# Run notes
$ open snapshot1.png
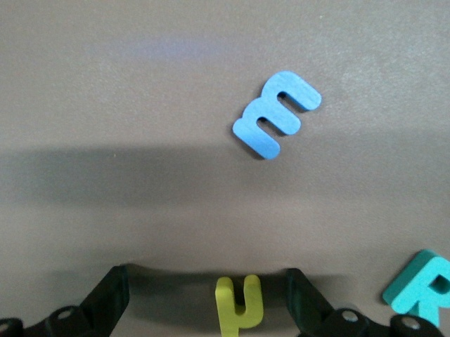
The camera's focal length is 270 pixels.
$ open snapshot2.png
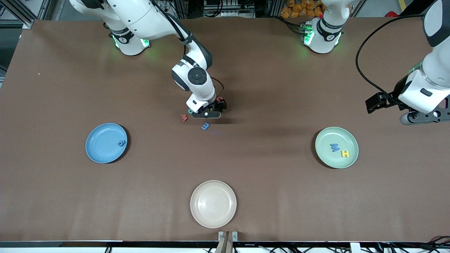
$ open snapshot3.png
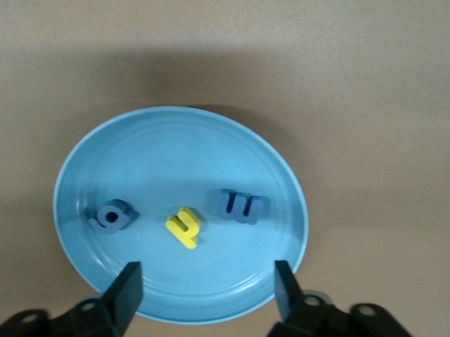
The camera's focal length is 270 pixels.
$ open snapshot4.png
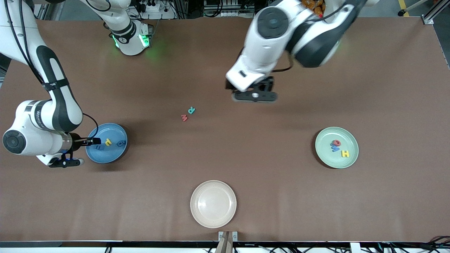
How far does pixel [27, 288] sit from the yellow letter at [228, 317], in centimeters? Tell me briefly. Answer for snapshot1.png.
I'd say 11.5 centimeters.
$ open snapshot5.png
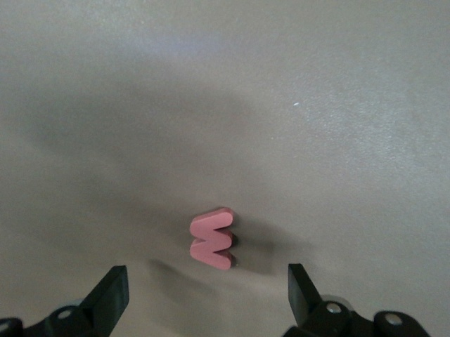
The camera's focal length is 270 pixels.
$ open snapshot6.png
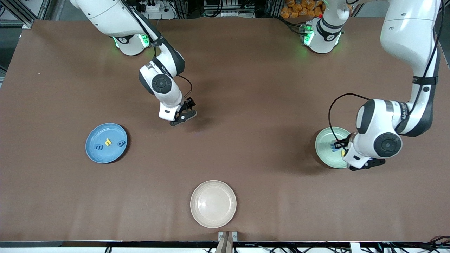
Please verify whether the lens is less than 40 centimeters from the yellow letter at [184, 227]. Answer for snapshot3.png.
Yes.
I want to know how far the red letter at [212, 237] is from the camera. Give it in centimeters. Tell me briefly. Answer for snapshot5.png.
About 15.3 centimeters from the camera.
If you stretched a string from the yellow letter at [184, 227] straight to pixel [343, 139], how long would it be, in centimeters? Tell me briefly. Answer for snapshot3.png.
Straight line: 14.4 centimeters.
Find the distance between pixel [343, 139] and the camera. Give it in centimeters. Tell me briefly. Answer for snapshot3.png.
Estimated at 20.3 centimeters.
